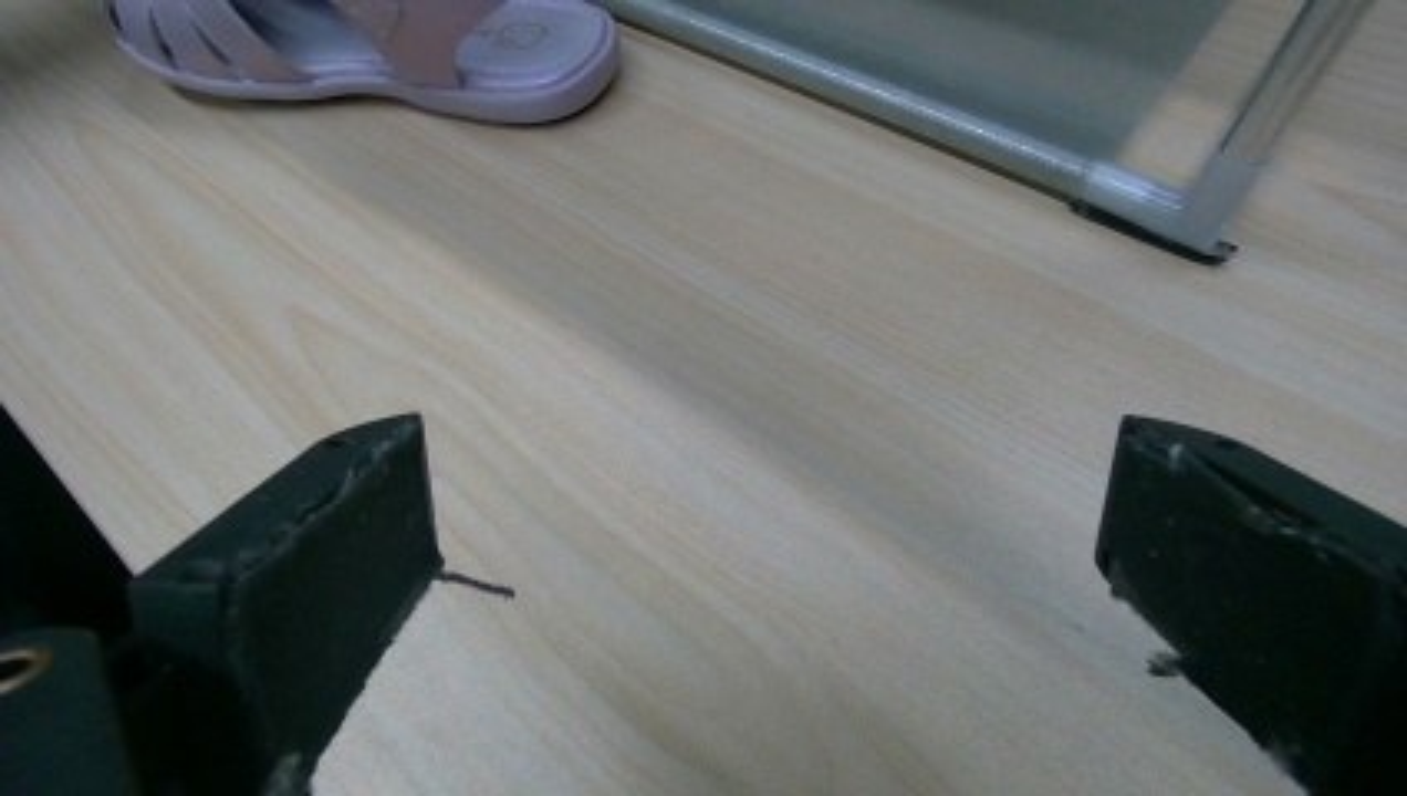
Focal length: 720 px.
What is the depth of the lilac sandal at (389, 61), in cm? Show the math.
Actual size ≈ 16.0 cm
Endpoints: (137, 61), (615, 61)
Size in the image = 615 − 137 = 478 px
Depth = focal length × actual size / size in the image = 720 × 16.0 / 478 = 24.1 cm
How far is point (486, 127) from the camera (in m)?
0.231
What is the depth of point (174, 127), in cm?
24.6
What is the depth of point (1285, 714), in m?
0.068
